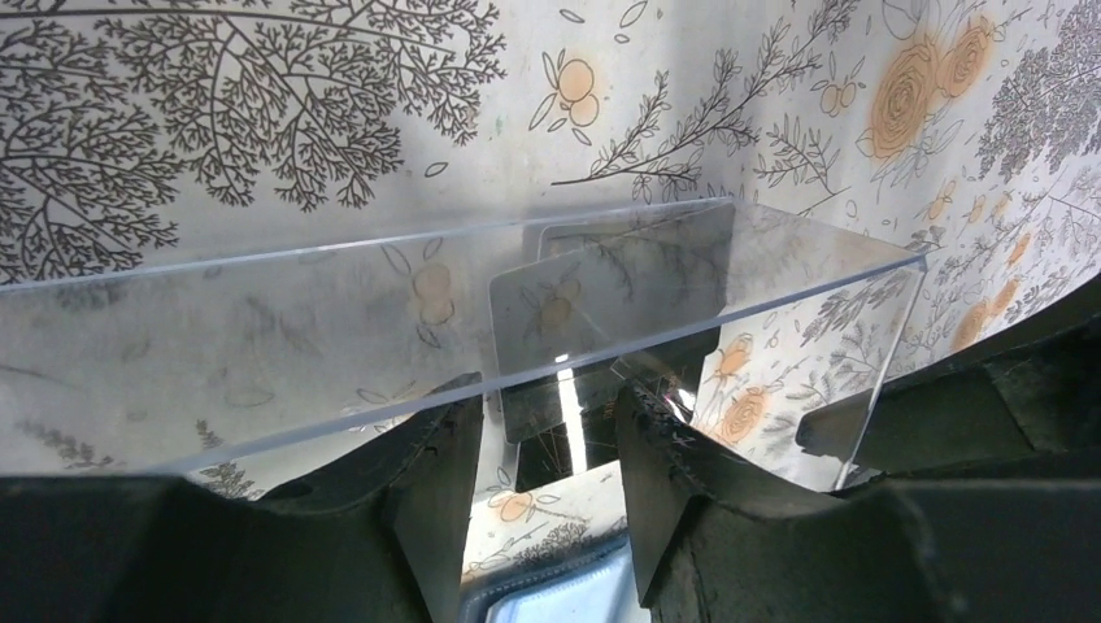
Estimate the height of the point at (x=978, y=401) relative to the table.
8.0cm
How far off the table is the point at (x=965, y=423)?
7.9cm
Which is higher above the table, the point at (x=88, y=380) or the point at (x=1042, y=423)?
the point at (x=1042, y=423)
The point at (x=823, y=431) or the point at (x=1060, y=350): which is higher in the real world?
the point at (x=1060, y=350)
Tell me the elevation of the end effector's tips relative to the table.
1.7cm
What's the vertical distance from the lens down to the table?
12.1cm
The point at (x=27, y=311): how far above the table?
0.0cm
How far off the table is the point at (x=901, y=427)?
6.7cm
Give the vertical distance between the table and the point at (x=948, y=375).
7.2cm
